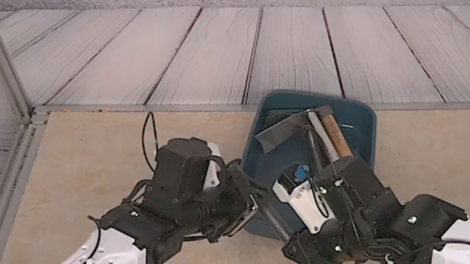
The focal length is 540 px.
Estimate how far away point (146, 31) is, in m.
1.116
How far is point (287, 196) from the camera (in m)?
0.731
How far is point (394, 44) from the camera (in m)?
1.149
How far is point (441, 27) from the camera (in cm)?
112.0
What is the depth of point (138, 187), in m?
0.662
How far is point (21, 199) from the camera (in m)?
1.081
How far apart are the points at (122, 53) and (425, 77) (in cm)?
67.1
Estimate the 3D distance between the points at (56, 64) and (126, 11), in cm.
21.9
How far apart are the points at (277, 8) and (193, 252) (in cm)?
50.1
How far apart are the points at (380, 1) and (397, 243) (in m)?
0.647
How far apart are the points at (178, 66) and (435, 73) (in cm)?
57.1
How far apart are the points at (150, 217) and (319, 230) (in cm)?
22.4
